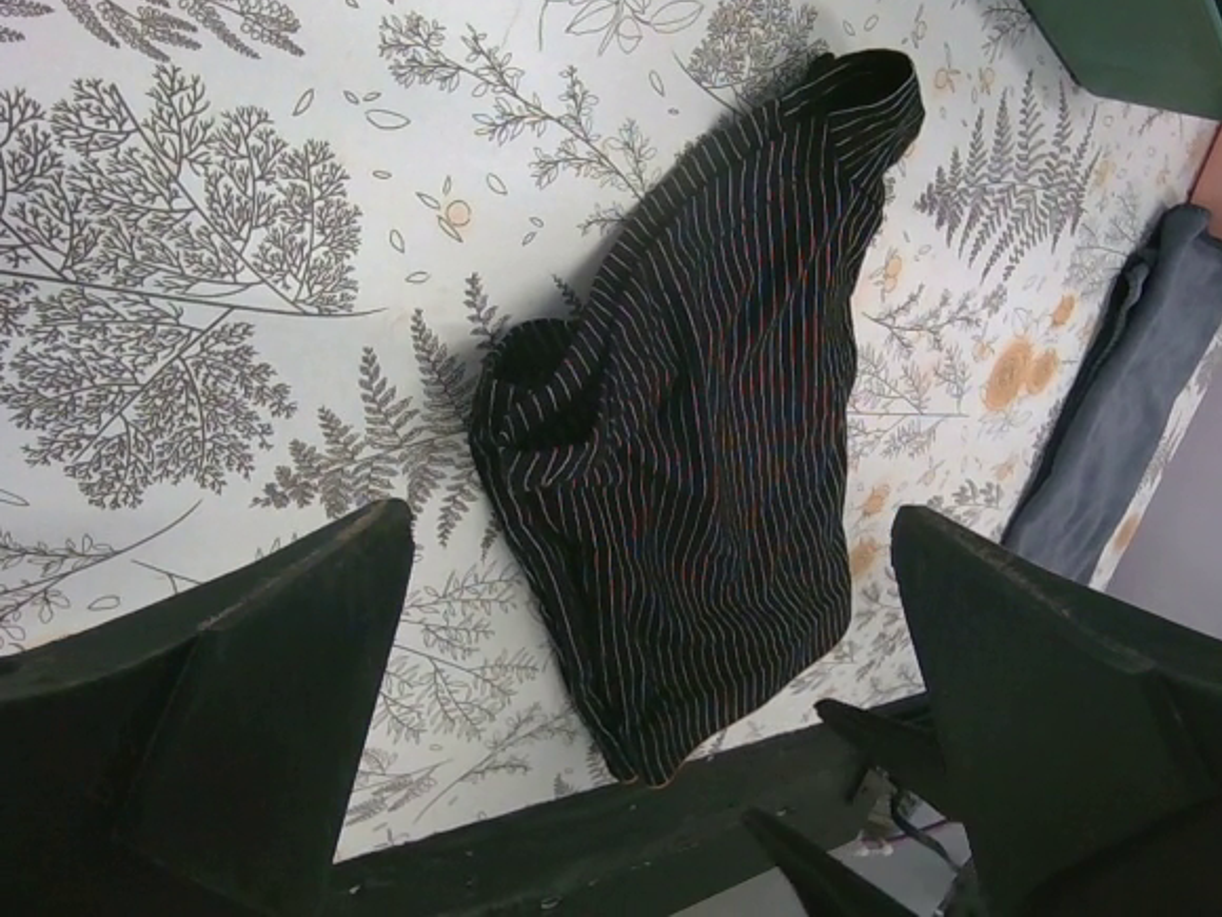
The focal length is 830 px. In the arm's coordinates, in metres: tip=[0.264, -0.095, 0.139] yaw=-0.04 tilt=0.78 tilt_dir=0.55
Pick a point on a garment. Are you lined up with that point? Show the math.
Garment: at (658, 437)
Going straight down, the gripper lands at: (380, 328)
Gap right in the image ≈ 0.084 m
Gap up in the image ≈ -0.055 m
Image right, in the arm's axes = (cos(yaw), sin(yaw)) = (cos(-0.04), sin(-0.04)) = (0.999, -0.040)
Image up, in the arm's axes = (-sin(yaw), cos(yaw)) = (0.040, 0.999)
Move = gap right × image right + gap up × image up = 0.084 × (0.999, -0.040) + (-0.055) × (0.040, 0.999) = (0.082, -0.058) m
New position = tip + move = (0.264, -0.095) + (0.082, -0.058) = (0.346, -0.153) m
Length of the move = √(0.082² + (-0.058)²) = 0.100 m
Lined up (within 0.02 m)? 0.100 ≥ 0.02, so no
